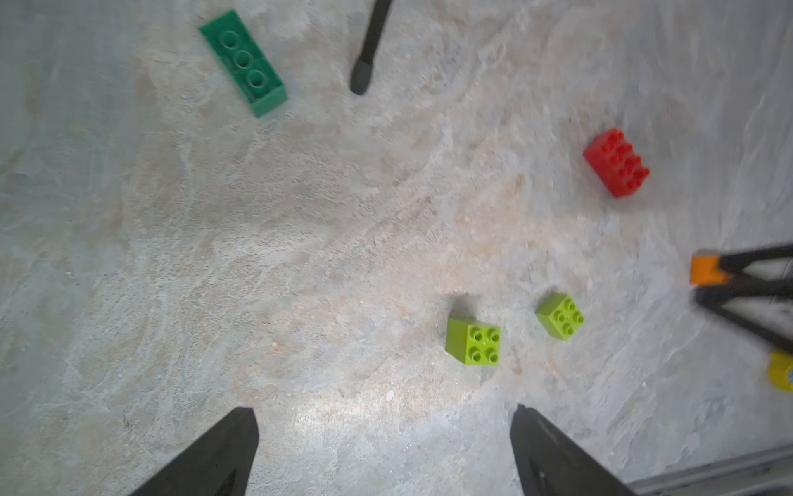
Query: Is the lime-green square brick located at (472, 338) still farther away than 60 millimetres along the line the tool tip is pointing? Write 1 for yes and 0 for no.
Result: 1
Query: The gripper needs to line up with the lime-green square brick located at (472, 338); what side-to-side move does that take?
Result: Right: 72 millimetres
